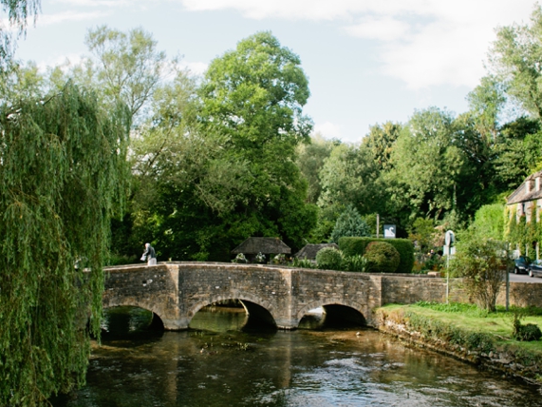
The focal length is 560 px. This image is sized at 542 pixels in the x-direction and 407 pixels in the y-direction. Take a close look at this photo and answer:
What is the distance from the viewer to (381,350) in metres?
19.8

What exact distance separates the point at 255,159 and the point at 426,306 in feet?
43.4

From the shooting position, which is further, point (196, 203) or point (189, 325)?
point (196, 203)

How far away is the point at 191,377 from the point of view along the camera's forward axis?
1576cm

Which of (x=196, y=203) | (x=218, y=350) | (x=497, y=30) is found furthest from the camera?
(x=497, y=30)

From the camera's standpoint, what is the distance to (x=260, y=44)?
110ft

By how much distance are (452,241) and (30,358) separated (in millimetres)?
20459

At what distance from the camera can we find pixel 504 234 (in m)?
42.0

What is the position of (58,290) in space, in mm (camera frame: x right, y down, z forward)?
(-4086, 1670, 10757)

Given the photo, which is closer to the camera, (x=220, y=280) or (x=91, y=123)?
(x=91, y=123)

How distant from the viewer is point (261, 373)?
1629cm

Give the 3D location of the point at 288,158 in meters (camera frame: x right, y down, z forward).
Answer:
(1.05, -2.75, 34.87)

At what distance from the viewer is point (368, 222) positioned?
156 ft

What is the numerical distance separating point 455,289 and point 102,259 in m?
17.1

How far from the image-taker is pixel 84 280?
11956 mm

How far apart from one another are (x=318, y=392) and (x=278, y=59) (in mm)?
23593

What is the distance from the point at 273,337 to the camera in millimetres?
22161

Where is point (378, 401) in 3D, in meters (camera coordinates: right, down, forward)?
(2.65, 4.90, 13.72)

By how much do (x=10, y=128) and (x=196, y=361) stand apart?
32.7 ft

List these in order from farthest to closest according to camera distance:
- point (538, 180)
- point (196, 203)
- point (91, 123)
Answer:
point (538, 180)
point (196, 203)
point (91, 123)

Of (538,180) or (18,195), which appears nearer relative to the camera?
(18,195)

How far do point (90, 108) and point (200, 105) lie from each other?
2092 centimetres

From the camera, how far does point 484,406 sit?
13.3m
